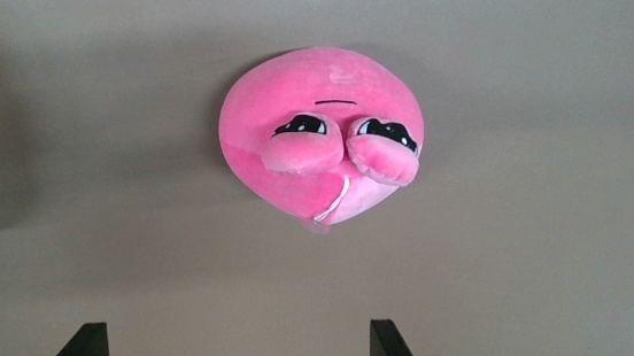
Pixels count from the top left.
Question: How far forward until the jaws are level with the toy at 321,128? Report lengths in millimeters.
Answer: I'd say 156 millimeters.

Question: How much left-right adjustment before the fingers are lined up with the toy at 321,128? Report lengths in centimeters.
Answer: 4.8 centimeters right.

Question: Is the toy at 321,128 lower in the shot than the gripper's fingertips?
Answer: No.

